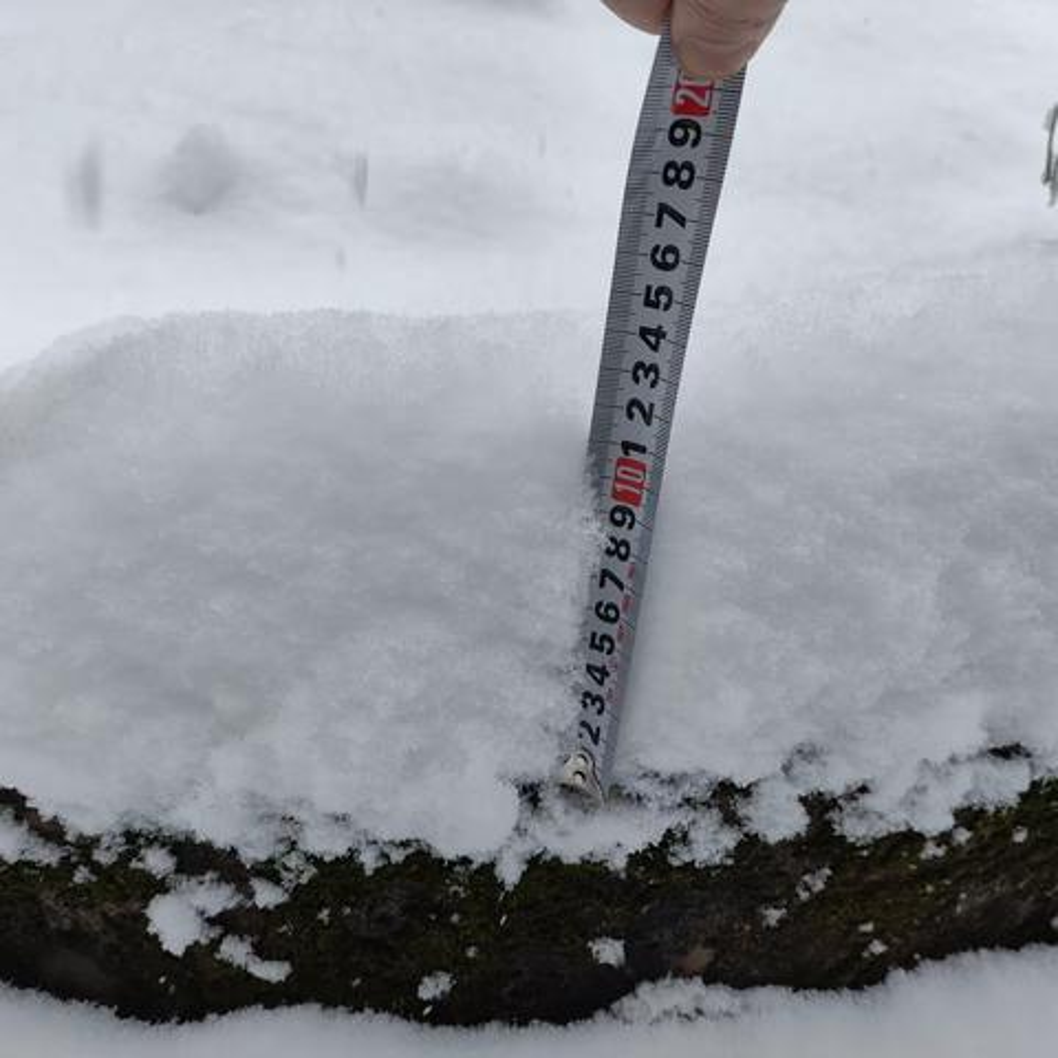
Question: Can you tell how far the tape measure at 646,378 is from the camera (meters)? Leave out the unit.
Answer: 0.403

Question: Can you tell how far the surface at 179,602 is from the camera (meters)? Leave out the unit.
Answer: 0.401

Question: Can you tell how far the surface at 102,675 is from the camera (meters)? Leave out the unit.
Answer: 0.400

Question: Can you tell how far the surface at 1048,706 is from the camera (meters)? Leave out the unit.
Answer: 0.430

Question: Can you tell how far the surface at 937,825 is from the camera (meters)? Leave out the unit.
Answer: 0.430

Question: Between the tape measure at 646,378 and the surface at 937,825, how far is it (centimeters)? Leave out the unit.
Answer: 15.7

